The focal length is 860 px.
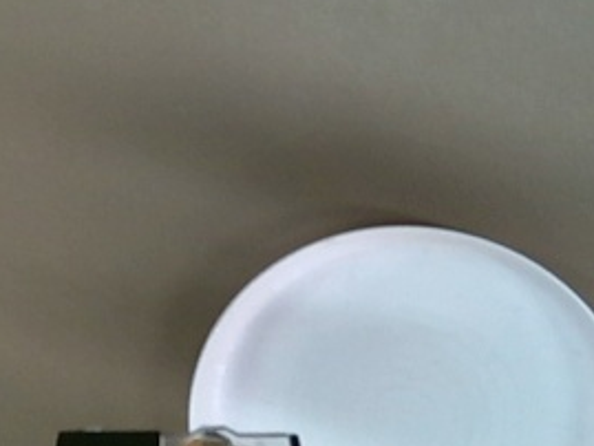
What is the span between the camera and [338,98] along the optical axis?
0.366m

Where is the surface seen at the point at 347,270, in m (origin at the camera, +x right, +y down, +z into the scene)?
(0.021, 0.020, 0.378)

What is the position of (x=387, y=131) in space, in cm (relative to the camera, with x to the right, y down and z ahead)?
(3.7, -3.9, 36.7)

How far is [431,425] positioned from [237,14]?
0.199 metres

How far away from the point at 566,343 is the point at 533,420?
0.038 m

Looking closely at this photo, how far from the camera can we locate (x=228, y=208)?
0.380m

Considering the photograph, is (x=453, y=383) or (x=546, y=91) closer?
(x=546, y=91)

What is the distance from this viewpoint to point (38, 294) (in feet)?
1.305

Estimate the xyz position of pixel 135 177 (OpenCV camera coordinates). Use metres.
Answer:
(-0.073, -0.021, 0.381)

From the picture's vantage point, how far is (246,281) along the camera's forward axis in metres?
0.387

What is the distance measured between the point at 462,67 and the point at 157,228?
0.148 meters

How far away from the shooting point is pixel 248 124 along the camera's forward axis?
1.219ft

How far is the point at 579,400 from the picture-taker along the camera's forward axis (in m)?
0.381

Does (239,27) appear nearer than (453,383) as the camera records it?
Yes

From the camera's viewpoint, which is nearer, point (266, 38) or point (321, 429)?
point (266, 38)

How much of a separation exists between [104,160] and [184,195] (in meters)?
0.040

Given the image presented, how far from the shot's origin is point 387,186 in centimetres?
37.2

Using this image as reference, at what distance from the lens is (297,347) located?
0.389 metres

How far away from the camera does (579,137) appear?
36.1cm

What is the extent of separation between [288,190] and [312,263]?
0.033m

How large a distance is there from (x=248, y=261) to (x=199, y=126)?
6.4 cm
